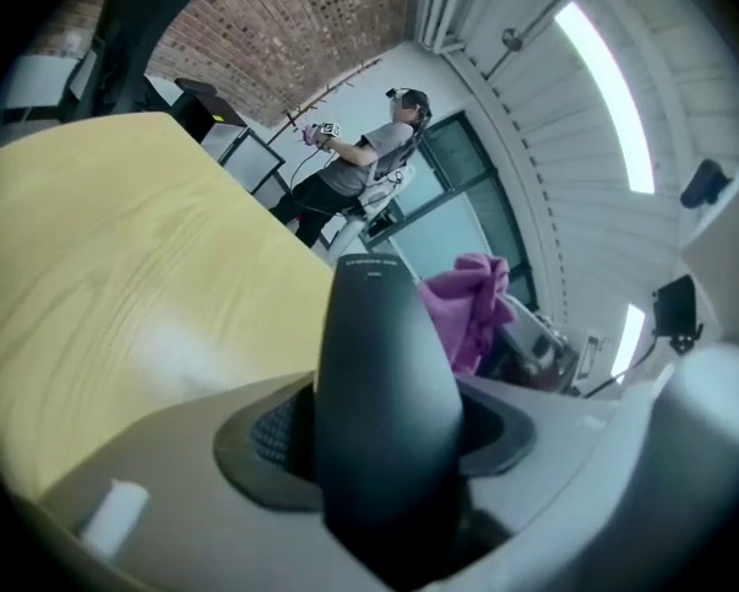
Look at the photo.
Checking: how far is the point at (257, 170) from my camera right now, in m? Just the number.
1.216
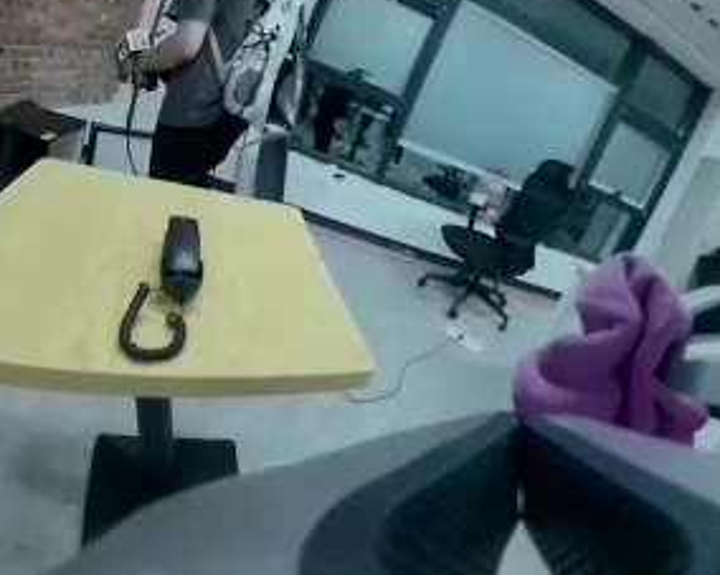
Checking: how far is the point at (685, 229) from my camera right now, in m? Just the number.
2.378
